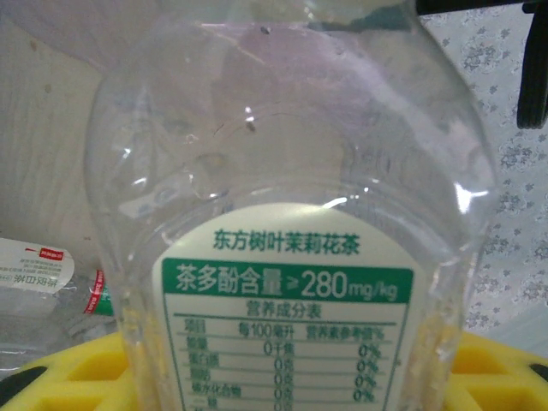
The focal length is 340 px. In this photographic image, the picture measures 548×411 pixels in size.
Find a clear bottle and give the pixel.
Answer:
(282,214)

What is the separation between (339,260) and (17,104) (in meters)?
0.283

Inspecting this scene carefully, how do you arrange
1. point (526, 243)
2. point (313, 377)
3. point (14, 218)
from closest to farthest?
point (313, 377), point (14, 218), point (526, 243)

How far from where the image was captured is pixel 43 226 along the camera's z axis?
0.961 feet

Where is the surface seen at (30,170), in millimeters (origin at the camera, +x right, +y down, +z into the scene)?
(-197, -28, 264)

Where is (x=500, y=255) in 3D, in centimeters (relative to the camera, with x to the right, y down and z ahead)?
(42.2, 9.4, 63.2)

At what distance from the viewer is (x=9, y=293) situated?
259 millimetres

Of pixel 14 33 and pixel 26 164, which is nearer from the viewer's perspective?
pixel 14 33

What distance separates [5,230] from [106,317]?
0.122m

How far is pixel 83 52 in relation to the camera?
0.195 metres

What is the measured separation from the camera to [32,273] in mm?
267

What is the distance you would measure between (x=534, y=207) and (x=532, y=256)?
0.320 ft

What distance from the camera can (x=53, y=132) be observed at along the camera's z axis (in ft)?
0.768

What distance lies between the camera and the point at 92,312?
0.306 m

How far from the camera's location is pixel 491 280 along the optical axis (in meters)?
0.653

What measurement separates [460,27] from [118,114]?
52.7 centimetres

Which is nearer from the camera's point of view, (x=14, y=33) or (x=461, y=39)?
(x=14, y=33)

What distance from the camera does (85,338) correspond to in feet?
1.042
